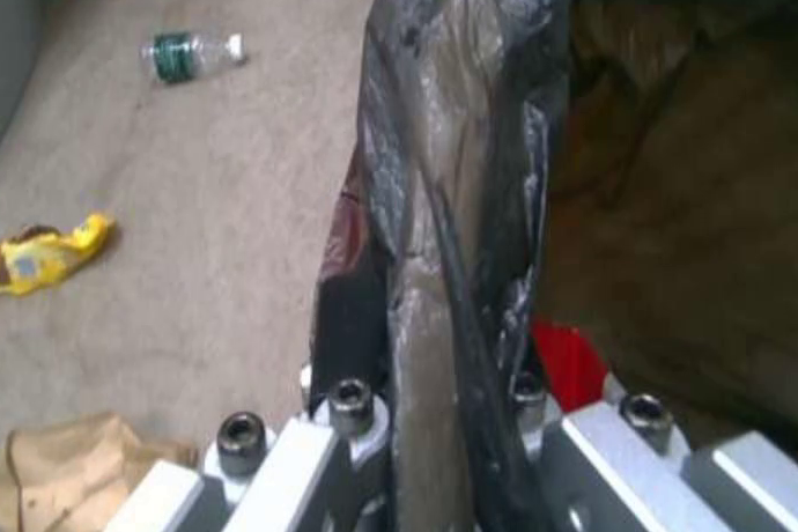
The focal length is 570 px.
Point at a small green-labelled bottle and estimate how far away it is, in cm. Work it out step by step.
Position in the image: (182, 54)
Edge pixels: (143, 63), (243, 43)
Apparent size = sqrt((243 - 143)^2 + (63 - 43)^2) = 102 px
Real size: about 17.9 cm
Distance = focal length * real size / apparent size = 570 * 17.9 / 102 = 100.0 cm
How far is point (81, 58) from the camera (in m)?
1.109
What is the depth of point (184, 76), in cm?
101.5
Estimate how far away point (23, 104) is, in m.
1.041
